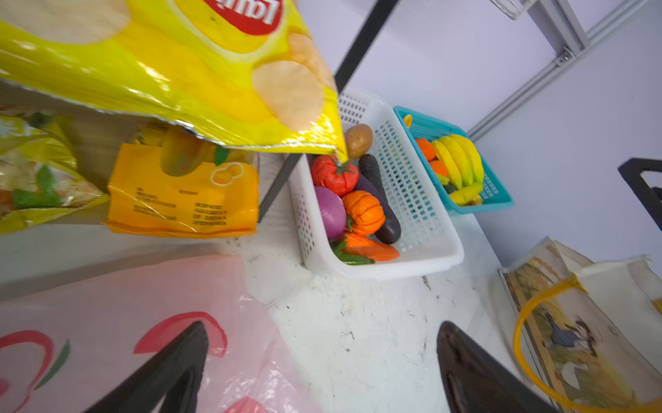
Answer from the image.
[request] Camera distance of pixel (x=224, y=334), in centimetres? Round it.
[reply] 19
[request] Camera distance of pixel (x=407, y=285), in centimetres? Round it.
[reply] 41
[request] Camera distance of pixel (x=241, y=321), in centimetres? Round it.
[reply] 21
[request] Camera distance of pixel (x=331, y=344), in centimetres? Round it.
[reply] 29
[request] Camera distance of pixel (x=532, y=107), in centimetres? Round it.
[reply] 66
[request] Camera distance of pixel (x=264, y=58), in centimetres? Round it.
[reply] 14
